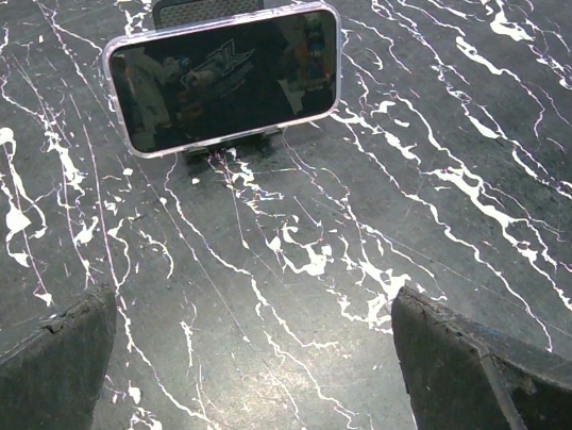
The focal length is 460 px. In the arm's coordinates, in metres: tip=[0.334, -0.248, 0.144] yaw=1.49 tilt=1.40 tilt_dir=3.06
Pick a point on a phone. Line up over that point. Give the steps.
Phone: at (226, 79)
Going straight down, the gripper lands at: (246, 384)
Error right in the picture ≈ -0.016 m
Error up in the picture ≈ 0.174 m
Picture right, in the arm's axes = (cos(yaw), sin(yaw)) = (cos(1.49), sin(1.49)) = (0.081, 0.997)
Picture up, in the arm's axes = (-sin(yaw), cos(yaw)) = (-0.997, 0.081)
Move = error right × picture right + error up × picture up = -0.016 × (0.081, 0.997) + 0.174 × (-0.997, 0.081) = (-0.175, -0.002) m
Goal = tip + move = (0.334, -0.248) + (-0.175, -0.002) = (0.159, -0.250) m
Length of the move = √((-0.175)² + (-0.002)²) = 0.175 m
Lined up before moving (within 0.02 m)? 0.175 ≥ 0.02, so no
